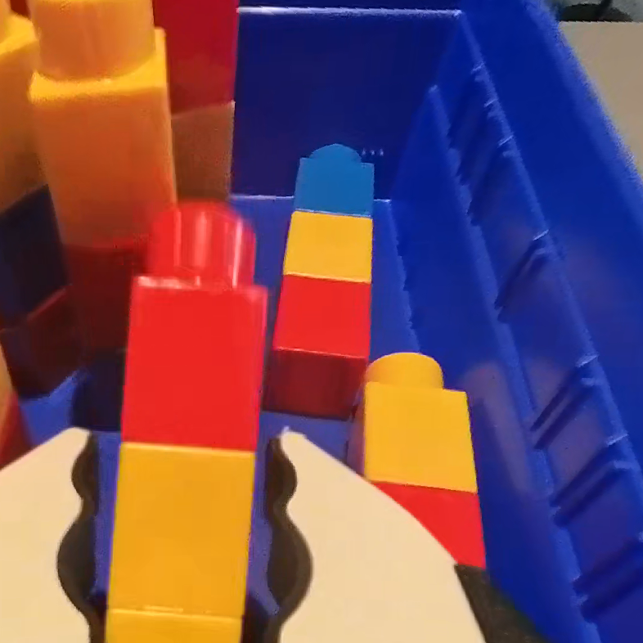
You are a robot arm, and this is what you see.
What depth does the camera see the point at [343, 440] at?
[A] 0.244 metres
[B] 0.155 metres
[C] 0.099 metres
[D] 0.063 metres
A
What depth does the camera see the point at [377, 199] at?
[A] 0.690 metres
[B] 0.343 metres
B
What depth does the camera see the point at [74, 415] at?
[A] 0.226 metres
[B] 0.129 metres
A
What depth does the camera see the point at [370, 530] at?
[A] 0.095 metres
[B] 0.179 metres
A
